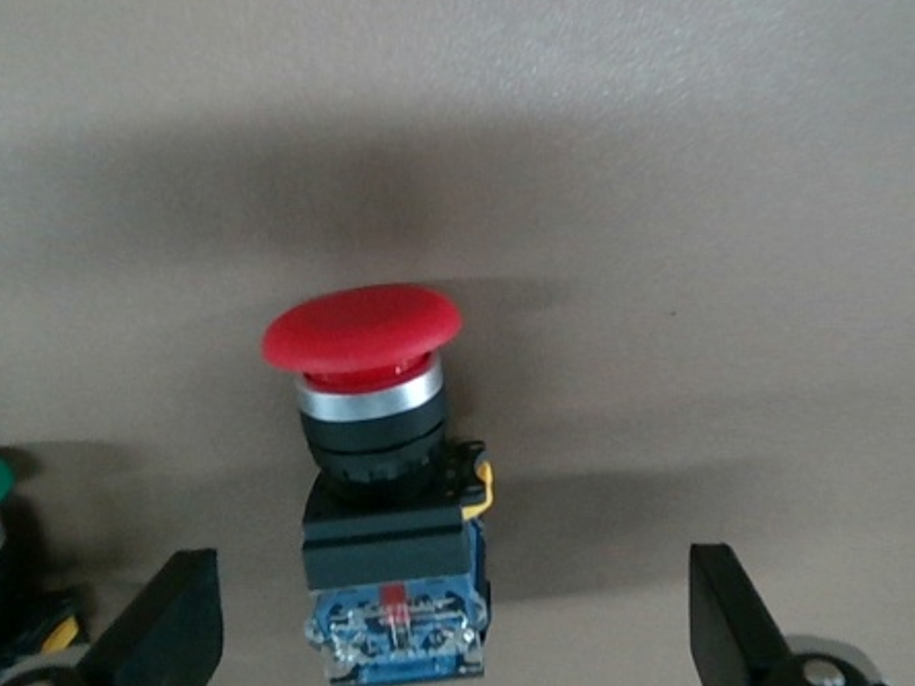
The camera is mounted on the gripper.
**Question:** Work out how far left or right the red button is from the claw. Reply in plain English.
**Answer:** The left/right gap between the gripper fingers and the red button measures 1.8 centimetres left.

